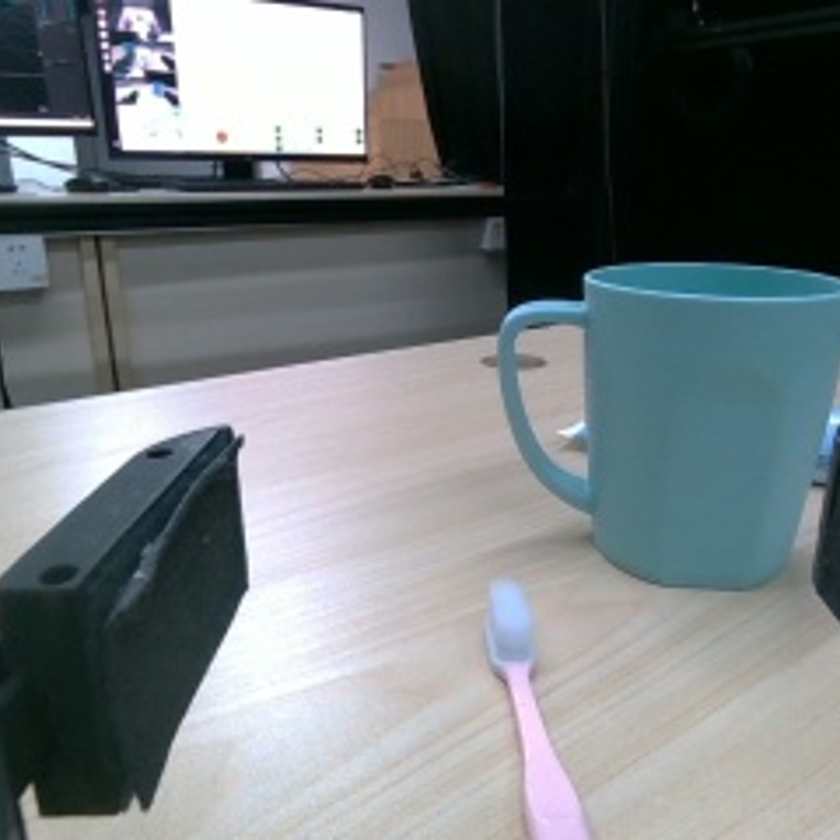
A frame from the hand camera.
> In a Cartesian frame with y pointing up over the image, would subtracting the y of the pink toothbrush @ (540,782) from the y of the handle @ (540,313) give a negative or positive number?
positive
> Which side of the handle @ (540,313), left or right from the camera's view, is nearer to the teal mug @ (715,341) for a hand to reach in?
right
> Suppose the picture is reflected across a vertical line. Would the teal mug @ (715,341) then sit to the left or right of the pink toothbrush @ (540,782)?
left
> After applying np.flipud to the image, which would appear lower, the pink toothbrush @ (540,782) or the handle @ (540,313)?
the handle
